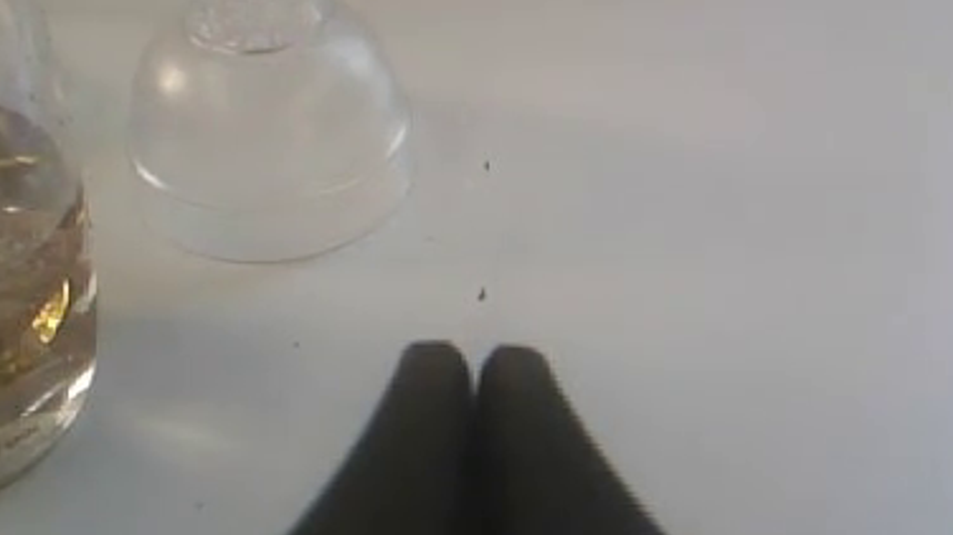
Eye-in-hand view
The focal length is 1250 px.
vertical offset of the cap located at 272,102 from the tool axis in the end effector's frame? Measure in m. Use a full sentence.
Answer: In the gripper frame, the vertical correction needed to align with the cap located at 272,102 is 0.037 m down.
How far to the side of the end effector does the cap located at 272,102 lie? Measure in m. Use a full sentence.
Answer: The lateral shift required before the jaws line up with the cap located at 272,102 is 0.050 m left.
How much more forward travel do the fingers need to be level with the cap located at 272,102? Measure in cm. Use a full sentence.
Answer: The axial distance from the jaws to the cap located at 272,102 is 22.9 cm.
